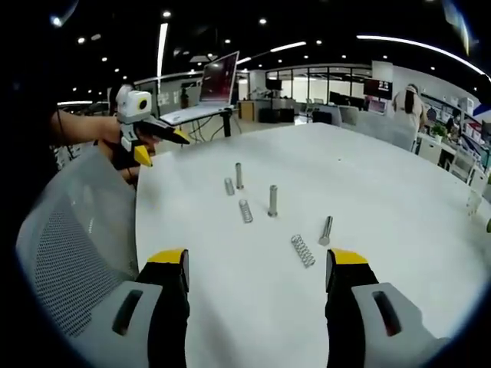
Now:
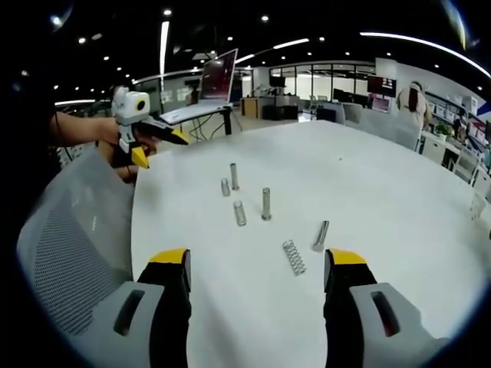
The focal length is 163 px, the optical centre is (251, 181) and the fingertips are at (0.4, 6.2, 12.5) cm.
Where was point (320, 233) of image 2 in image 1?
[325, 228]
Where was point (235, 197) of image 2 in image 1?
[240, 196]
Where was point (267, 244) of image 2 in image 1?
[273, 241]
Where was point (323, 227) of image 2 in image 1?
[327, 222]
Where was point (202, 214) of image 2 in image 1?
[208, 212]
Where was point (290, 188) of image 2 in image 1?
[293, 187]
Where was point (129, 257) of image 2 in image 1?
[134, 257]
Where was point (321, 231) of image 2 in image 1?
[325, 226]
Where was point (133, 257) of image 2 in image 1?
[138, 258]
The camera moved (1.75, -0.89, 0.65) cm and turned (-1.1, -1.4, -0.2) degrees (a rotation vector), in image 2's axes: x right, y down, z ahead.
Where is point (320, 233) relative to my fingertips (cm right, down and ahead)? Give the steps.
In image 1: (325, 228)
Lens distortion: small
With the camera's turn undone = (325, 228) rotated by (1.1, 1.4, 0.2) degrees = (329, 225)
Shift in x = 329 − 320 = 9 px, too small to triangulate
Depth ≈ 22.6 cm
Right of the camera ≈ 10.5 cm
Down from the camera ≈ 8.0 cm
From the fingertips = (right, down, depth) − fingertips = (10.5, 8.0, 22.6) − (0.4, 6.2, 12.5) = (10.1, 1.8, 10.1) cm
Between the fingers? no
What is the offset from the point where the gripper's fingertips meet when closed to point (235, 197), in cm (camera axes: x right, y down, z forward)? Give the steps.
In image 1: (240, 196)
Lens distortion: small
With the camera's turn undone = (240, 196) rotated by (1.1, 1.4, 0.2) degrees = (244, 193)
Shift in x = 244 − 235 = 9 px, too small to triangulate
Depth ≈ 32.9 cm
Right of the camera = (x − centre x) × depth ÷ focal length = (235 − 251) × 32.9 ÷ 163 = -3.2 cm
Down from the camera = (y − centre y) × depth ÷ focal length = (197 − 181) × 32.9 ÷ 163 = 3.2 cm
From the fingertips = (right, down, depth) − fingertips = (-3.2, 3.2, 32.9) − (0.4, 6.2, 12.5) = (-3.6, -3.0, 20.4) cm
Between the fingers? no
